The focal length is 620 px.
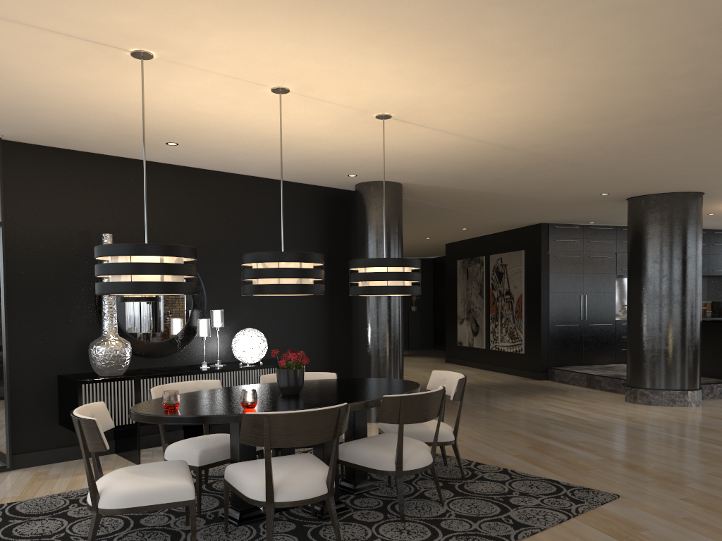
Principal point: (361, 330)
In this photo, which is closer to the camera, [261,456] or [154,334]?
[261,456]

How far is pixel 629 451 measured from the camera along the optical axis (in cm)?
561

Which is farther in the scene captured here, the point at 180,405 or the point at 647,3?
the point at 180,405

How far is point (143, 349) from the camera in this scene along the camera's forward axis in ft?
19.3

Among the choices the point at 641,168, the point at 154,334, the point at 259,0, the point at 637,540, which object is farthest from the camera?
the point at 641,168

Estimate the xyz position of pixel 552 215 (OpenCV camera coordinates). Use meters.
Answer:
(3.02, -1.82, 9.83)

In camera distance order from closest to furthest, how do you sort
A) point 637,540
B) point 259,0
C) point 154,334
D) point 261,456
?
point 259,0, point 637,540, point 261,456, point 154,334

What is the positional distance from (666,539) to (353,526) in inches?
70.4

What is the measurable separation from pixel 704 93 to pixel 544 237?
6676 millimetres

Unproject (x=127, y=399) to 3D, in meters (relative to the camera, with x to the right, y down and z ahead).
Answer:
(-1.96, 0.58, 5.21)

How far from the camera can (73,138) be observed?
510cm

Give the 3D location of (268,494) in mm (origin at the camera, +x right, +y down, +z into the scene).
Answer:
(-480, 860, 3247)

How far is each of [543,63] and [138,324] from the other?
4.15 meters

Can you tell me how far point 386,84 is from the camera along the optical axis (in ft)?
12.9

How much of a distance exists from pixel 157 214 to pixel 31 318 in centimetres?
148

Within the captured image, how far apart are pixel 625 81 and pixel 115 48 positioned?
3.03m

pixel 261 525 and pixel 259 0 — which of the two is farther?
pixel 261 525

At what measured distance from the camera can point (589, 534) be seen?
11.9 feet

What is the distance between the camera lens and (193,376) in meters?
5.60

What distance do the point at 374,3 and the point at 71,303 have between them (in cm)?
390

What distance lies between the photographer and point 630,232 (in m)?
8.27

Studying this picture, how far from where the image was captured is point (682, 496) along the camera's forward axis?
14.1 feet

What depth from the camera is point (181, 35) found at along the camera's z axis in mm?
3186
